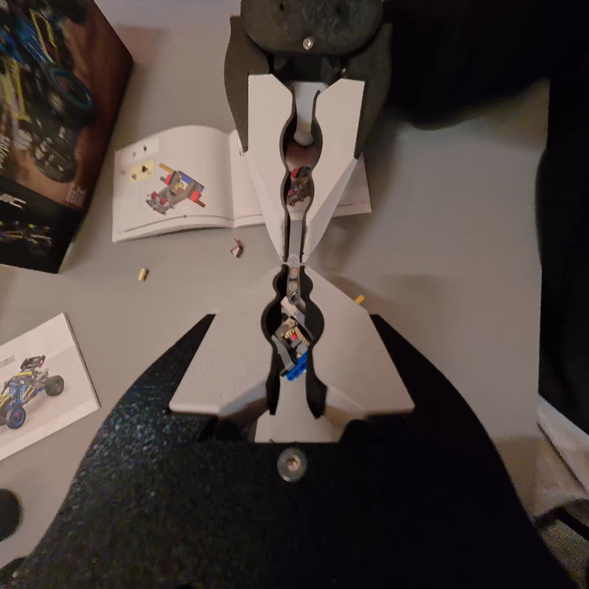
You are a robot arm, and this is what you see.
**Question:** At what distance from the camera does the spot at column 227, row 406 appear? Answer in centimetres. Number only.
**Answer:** 6.4

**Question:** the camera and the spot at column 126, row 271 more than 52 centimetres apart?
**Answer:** no

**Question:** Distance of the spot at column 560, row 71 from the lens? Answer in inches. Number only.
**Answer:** 9.0

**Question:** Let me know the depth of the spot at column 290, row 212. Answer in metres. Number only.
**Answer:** 0.246

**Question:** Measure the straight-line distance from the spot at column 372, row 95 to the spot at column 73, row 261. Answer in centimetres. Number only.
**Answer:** 31.2

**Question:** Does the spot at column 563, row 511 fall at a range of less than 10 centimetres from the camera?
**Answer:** no

